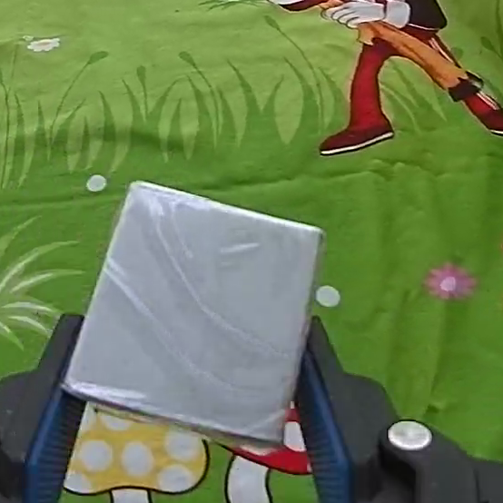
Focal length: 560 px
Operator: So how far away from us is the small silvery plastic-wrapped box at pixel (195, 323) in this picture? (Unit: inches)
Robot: 3.8 in.
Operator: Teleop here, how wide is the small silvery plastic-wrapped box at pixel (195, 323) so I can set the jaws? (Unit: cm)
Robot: 3.9 cm.
